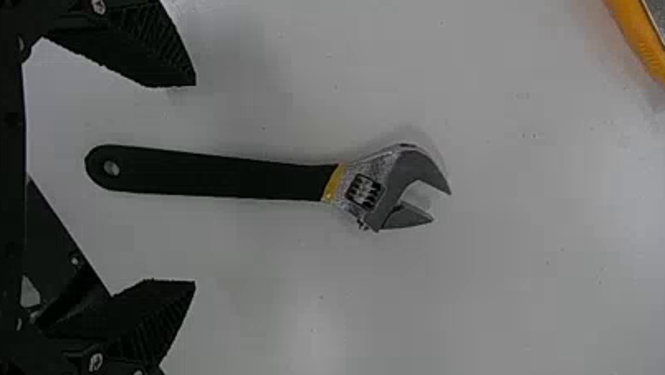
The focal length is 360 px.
- Depth check: which is nearer the camera, point (475, 139) or point (285, 319)?
- point (475, 139)
- I'd like the distance from the camera to point (647, 106). Report lengths in millimeters.
- 193 millimetres
- Does the camera see point (204, 245) at a greater distance than point (482, 42)?
- yep
- Distance of point (138, 147) relative to point (647, 106), in millimeters?
- 272 millimetres
- Estimate depth: point (138, 147). Report lengths in millimeters.
- 186 millimetres
